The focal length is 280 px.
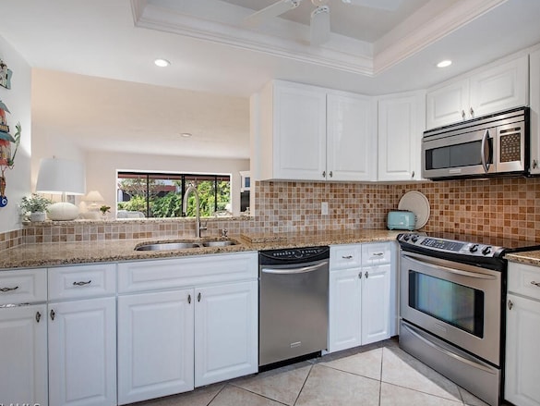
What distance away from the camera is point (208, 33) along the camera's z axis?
1679 millimetres

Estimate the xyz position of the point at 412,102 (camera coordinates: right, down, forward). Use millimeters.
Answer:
(1258, -892, 2531)

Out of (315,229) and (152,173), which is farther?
(152,173)

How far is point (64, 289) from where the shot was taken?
4.89ft

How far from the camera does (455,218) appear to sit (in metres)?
2.57

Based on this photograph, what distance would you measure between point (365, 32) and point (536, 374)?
7.64 ft

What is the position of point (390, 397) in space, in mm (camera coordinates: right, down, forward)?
(744, 1193, 1778)

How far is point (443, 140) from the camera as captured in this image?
7.41 feet

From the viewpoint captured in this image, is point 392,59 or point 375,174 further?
point 375,174

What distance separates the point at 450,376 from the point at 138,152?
24.6 ft

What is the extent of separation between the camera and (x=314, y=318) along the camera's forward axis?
6.85ft

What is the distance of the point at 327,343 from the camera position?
215cm

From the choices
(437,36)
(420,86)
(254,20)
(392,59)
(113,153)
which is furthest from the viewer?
(113,153)

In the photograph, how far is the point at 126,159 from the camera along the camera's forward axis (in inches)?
295

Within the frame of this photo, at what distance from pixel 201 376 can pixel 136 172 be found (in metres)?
7.06

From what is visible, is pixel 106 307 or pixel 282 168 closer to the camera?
pixel 106 307

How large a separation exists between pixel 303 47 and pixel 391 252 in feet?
5.64

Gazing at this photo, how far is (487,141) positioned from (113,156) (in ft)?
25.6

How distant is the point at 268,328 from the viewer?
1.96m

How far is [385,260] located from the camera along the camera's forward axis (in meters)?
2.35

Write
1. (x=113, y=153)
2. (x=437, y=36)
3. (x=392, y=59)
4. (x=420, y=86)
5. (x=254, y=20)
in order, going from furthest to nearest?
(x=113, y=153), (x=420, y=86), (x=392, y=59), (x=437, y=36), (x=254, y=20)

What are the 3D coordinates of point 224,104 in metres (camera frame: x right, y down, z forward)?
(-0.57, -1.24, 3.54)

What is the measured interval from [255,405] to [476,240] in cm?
181
